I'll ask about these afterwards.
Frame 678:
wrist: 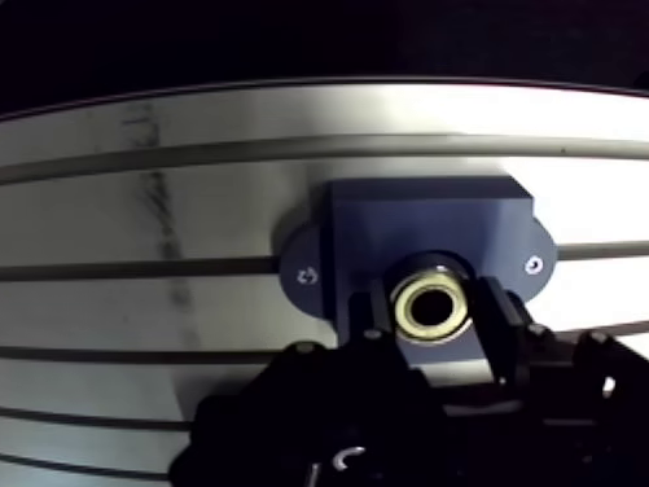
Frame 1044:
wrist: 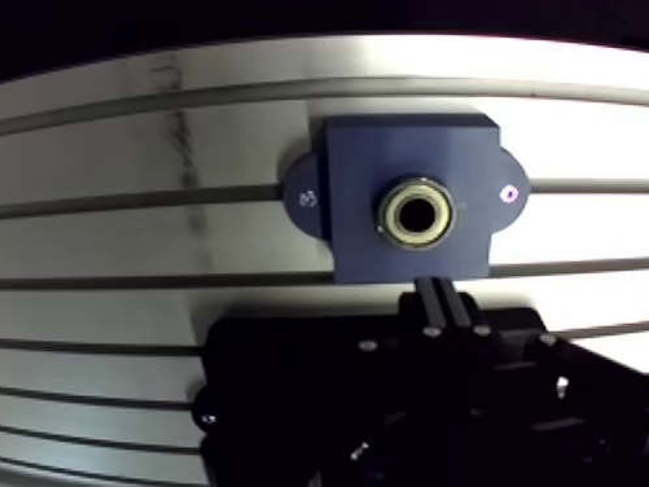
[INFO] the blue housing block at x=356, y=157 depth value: 20.7 centimetres
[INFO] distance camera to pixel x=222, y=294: 27.2 centimetres
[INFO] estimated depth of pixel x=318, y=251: 25.7 centimetres
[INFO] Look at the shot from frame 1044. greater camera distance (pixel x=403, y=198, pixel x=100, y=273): Pixel x=100, y=273
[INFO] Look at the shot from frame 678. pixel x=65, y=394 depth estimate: 24.6 centimetres
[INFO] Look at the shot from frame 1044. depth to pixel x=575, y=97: 21.8 centimetres
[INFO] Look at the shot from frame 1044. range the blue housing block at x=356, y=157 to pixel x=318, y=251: 6.6 centimetres
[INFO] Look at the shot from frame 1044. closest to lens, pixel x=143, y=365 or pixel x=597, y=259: Pixel x=597, y=259
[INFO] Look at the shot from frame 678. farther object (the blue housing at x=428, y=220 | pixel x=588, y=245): Pixel x=588, y=245
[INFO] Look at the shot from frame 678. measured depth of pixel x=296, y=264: 20.0 centimetres
